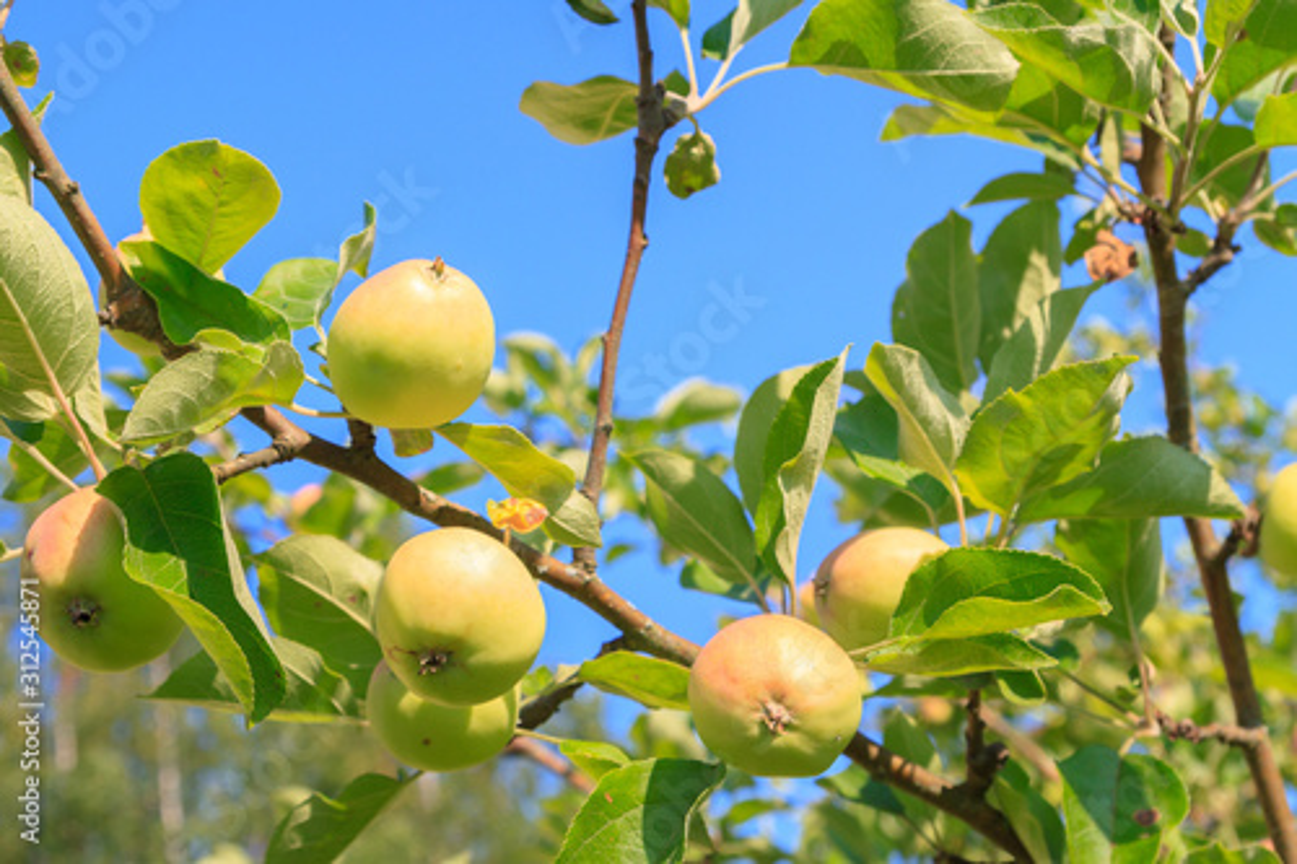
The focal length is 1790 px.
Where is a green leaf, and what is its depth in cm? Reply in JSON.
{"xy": [198, 569], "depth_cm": 56.1}
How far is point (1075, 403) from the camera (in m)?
0.626
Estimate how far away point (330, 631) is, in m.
0.693
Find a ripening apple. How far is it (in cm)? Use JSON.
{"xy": [94, 587], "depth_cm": 58.4}
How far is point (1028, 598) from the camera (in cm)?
57.7
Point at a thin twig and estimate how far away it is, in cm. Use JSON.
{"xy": [1212, 732], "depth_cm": 74.4}
